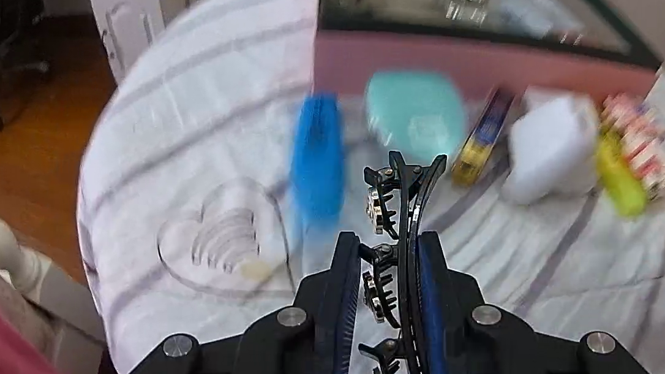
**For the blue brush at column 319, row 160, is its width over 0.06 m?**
No

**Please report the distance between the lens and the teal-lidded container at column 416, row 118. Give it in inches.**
7.5 in or so.

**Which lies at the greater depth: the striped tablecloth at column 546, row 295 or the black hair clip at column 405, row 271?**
The striped tablecloth lies farther out.

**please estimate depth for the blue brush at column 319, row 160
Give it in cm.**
Depth: 17.9 cm.

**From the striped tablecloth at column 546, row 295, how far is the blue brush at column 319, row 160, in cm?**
That's roughly 13.0 cm.

